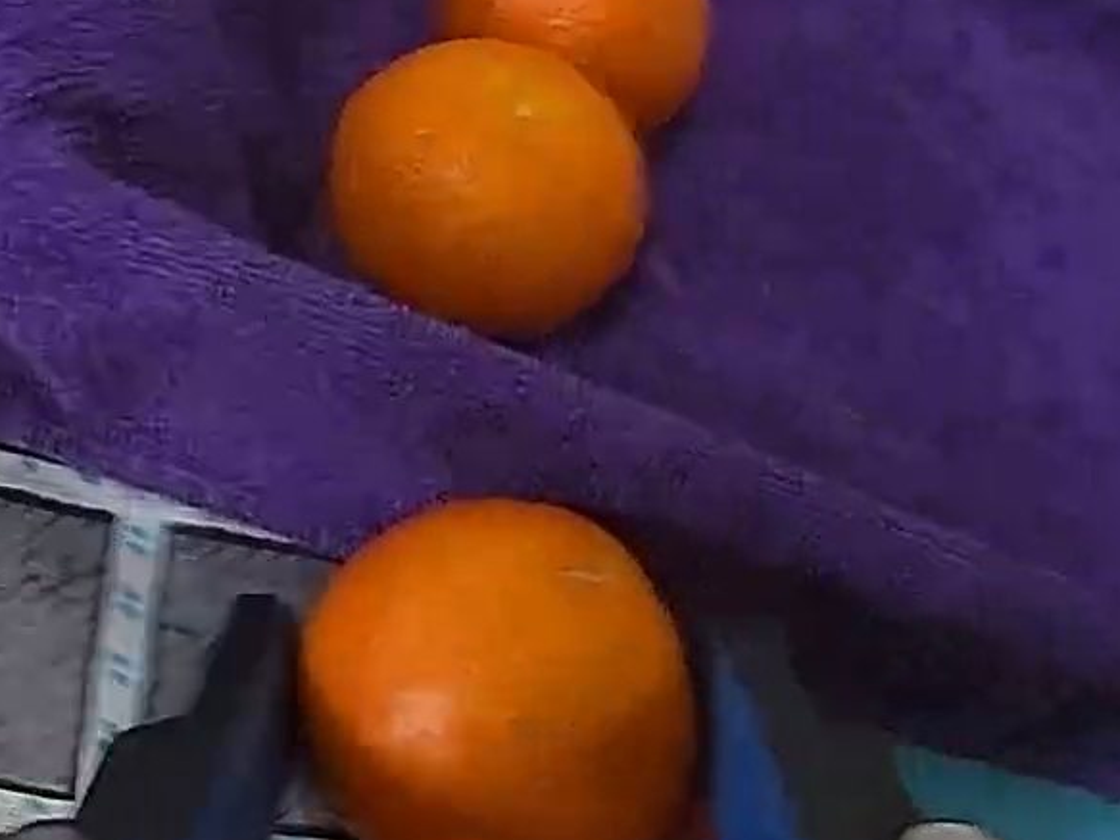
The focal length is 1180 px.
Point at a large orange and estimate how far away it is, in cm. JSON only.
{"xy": [496, 689], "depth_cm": 9.8}
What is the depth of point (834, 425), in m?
0.173
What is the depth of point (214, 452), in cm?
12.4
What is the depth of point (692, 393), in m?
0.163
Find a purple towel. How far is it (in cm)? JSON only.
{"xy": [998, 323], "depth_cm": 20.4}
